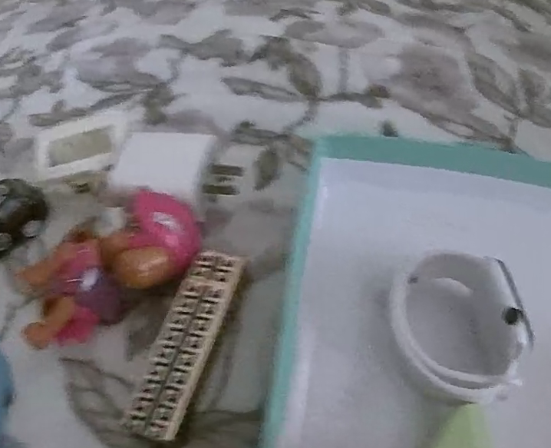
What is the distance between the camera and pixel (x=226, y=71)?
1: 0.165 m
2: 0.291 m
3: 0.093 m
2: 0.291 m
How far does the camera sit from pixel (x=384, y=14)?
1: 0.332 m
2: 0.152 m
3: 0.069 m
1: 0.332 m
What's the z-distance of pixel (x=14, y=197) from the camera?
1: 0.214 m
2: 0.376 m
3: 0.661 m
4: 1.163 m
1: 0.214 m
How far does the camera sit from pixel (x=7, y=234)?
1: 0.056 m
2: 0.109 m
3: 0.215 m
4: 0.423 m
3: 0.215 m
